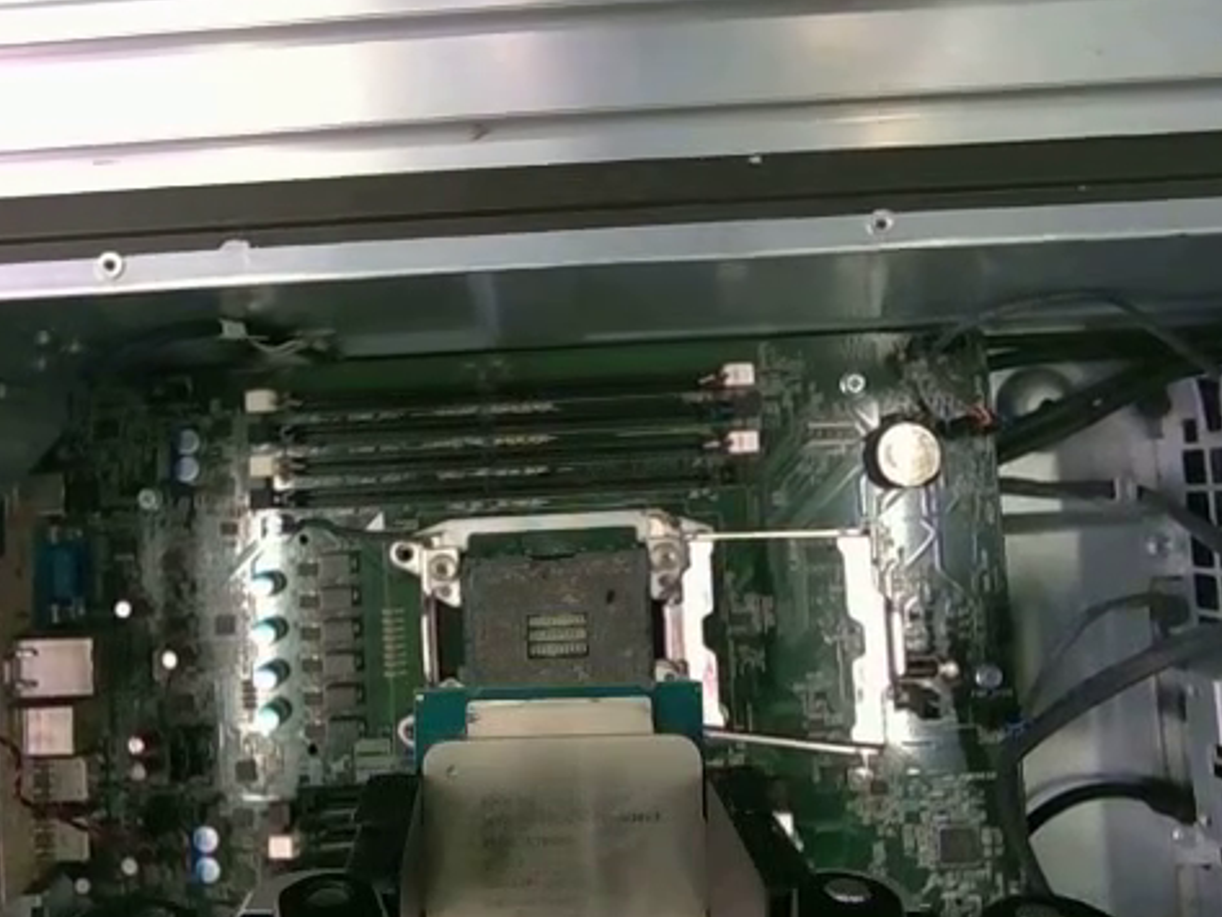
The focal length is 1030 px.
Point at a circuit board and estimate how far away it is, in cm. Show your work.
Position in the image: (228, 543)
Edges: (34, 631), (1006, 631)
Size in the image = 1006 - 34 = 972 px
Actual size ≈ 30.0 cm
Distance from the camera = focal length * actual size / size in the image = 1030 * 30.0 / 972 = 31.8 cm
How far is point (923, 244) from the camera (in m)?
0.18
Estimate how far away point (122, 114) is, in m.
0.36
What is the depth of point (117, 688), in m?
0.32
